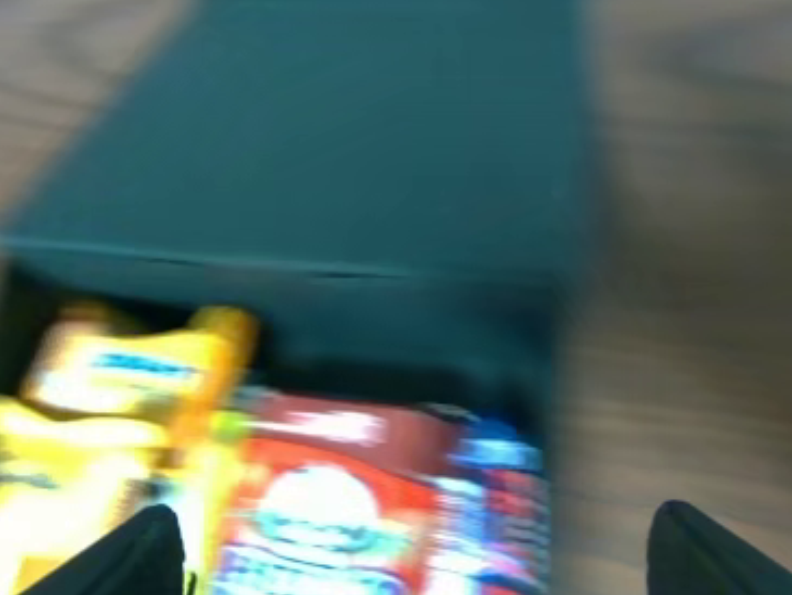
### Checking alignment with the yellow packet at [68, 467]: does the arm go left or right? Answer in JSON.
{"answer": "left"}

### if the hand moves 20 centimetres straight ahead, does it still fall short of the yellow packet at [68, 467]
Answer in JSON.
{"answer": false}

